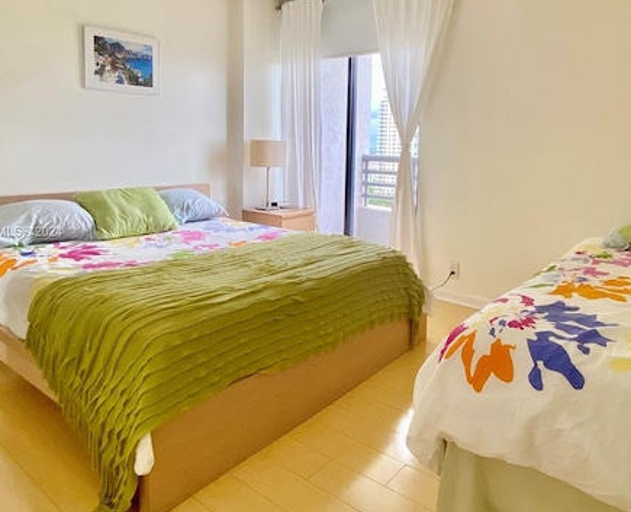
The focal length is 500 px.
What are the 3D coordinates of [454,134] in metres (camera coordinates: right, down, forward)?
(1.02, -0.89, 3.59)

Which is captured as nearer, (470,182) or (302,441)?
(302,441)

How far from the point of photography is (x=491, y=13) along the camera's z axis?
3.29 metres

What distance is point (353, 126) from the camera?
4.45 metres

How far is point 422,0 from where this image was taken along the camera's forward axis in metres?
3.51

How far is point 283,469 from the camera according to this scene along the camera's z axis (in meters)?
1.90

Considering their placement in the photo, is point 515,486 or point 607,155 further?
point 607,155

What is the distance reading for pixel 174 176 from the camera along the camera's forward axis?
404cm

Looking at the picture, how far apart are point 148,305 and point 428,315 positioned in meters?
1.95

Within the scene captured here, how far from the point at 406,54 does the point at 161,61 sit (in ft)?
6.05

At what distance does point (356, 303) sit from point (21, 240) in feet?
5.91

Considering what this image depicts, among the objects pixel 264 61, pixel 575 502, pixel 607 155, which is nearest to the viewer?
pixel 575 502

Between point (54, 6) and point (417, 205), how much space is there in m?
2.78

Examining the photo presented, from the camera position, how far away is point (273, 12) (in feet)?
14.5

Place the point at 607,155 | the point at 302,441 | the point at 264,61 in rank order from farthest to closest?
the point at 264,61, the point at 607,155, the point at 302,441

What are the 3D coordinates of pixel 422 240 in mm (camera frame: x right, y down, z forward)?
(844, -129, 3895)

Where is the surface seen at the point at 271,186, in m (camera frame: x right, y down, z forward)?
(-0.40, -0.65, 4.68)

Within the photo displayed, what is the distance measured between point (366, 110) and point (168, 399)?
11.2 ft

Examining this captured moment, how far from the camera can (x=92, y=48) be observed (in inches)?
132

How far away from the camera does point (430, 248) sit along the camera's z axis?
3878mm

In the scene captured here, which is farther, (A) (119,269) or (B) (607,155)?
(B) (607,155)

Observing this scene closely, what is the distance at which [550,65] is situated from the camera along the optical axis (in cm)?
311

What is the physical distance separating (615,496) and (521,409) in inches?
10.2
